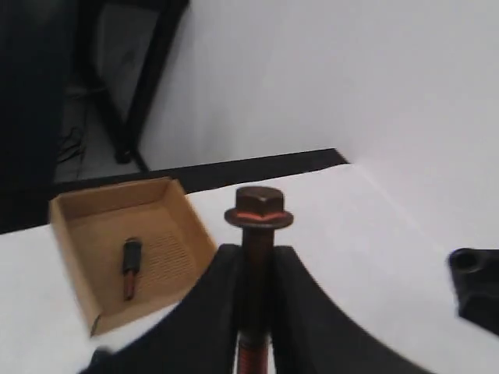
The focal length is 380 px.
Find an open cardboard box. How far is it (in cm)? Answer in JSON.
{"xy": [110, 197], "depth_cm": 48.4}
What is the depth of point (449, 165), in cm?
72.0
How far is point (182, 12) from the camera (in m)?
1.300
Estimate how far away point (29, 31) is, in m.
0.851
